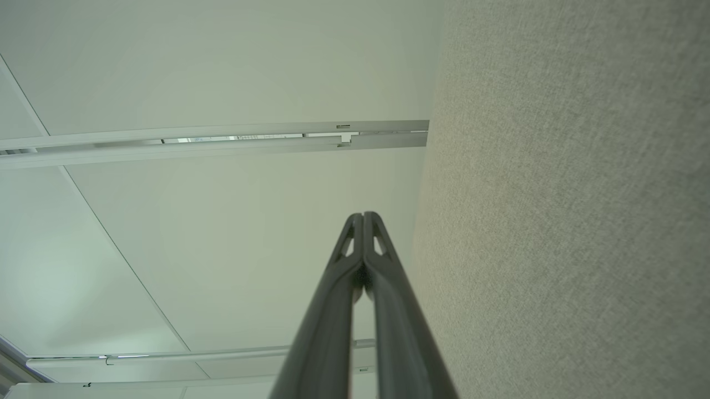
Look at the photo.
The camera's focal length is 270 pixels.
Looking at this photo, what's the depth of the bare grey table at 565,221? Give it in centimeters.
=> about 15.3 cm
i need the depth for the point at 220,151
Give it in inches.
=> about 26.5 in
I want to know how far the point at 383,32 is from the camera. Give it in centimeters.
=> about 56.7 cm
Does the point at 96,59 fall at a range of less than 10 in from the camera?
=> nope
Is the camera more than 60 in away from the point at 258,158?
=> nope
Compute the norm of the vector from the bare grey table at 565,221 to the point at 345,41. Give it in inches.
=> about 22.1 in
